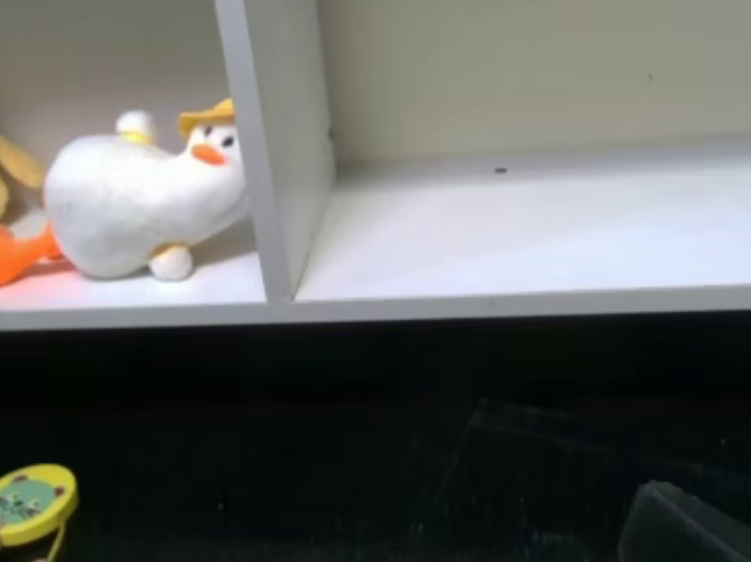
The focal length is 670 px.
What's the distance from the claw tips to the plush duck @ (x=142, y=202), in m?
=> Around 0.274 m, I'd say.
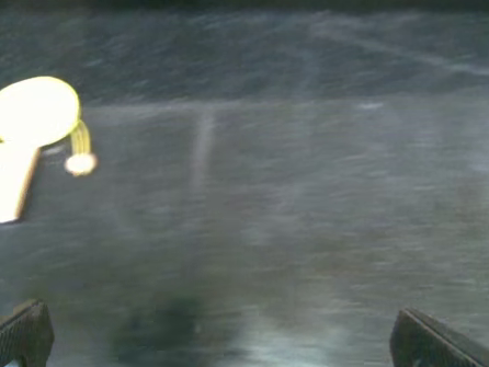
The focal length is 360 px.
What's the distance from the claw tips to the round yellow rattle drum @ (x=30, y=116), in m?
=> Around 0.202 m, I'd say.
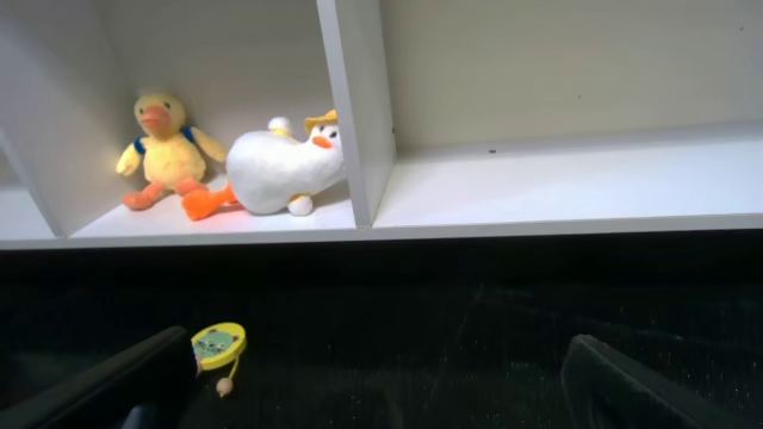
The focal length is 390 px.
What's the distance from the claw tips to the duck plush @ (x=284, y=168), in m?
=> Around 0.274 m, I'd say.
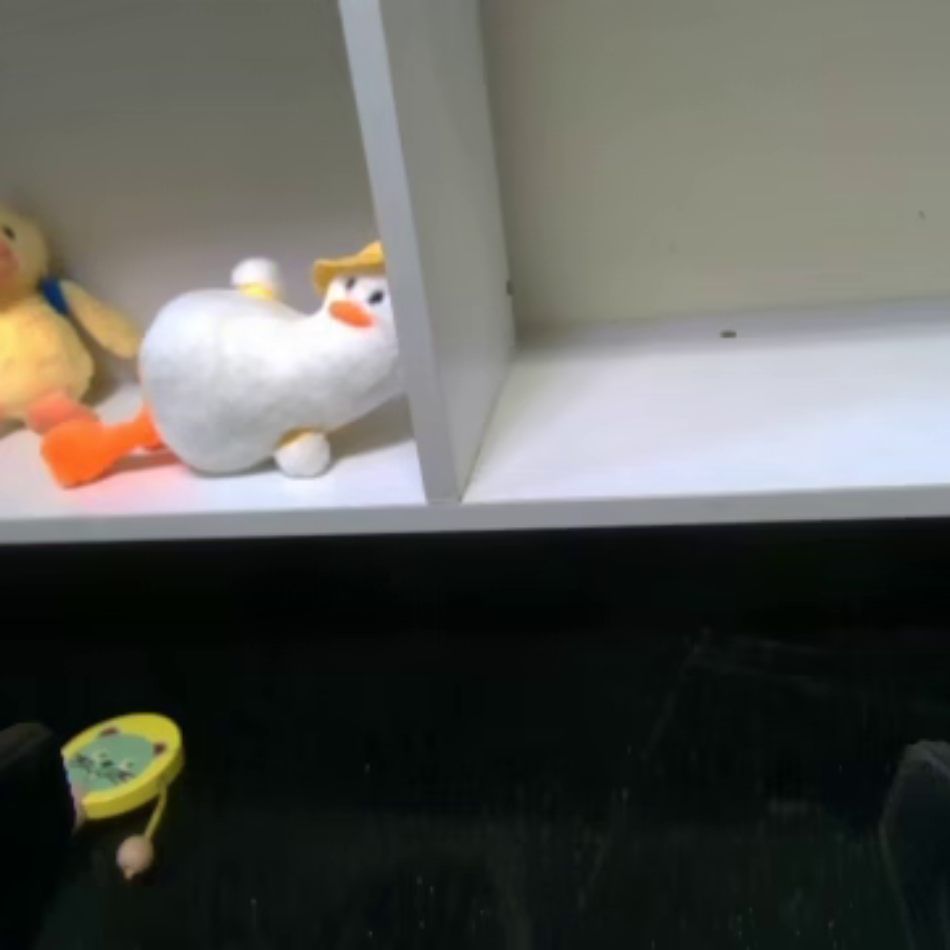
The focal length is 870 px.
What's the distance from the claw tips to the yellow duck @ (x=22, y=357), in m?
=> Around 0.402 m, I'd say.
